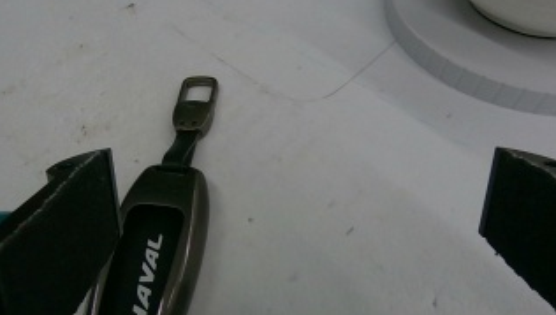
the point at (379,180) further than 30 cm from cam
no
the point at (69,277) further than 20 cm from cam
no
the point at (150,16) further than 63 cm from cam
no
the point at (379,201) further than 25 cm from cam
no
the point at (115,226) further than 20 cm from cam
no
